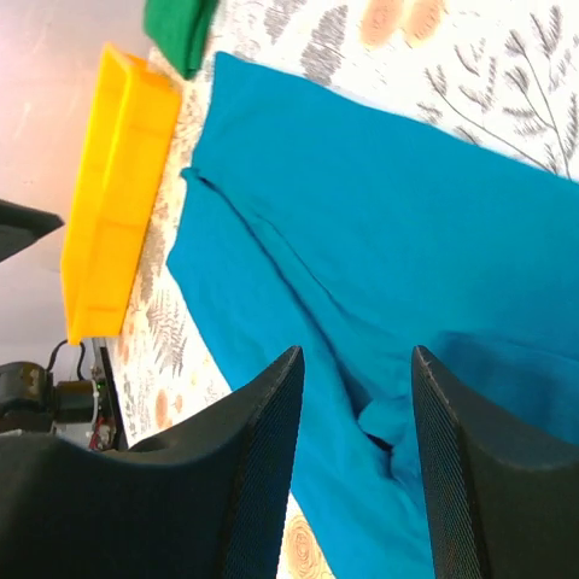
[INFO] jaw tip to the cloth at (349,232) distance: 12.1 centimetres
